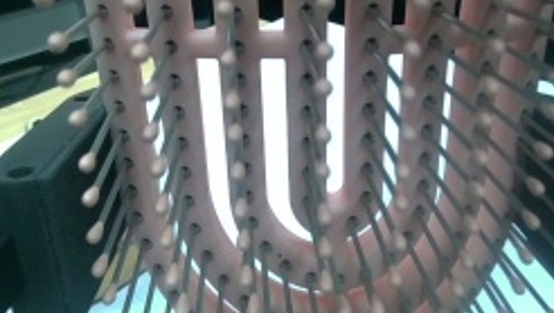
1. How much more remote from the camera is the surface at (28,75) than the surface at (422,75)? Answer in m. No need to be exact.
~1.93 m
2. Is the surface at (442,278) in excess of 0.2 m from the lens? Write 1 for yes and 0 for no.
0
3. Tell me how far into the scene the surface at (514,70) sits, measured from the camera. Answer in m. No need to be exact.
~0.09 m
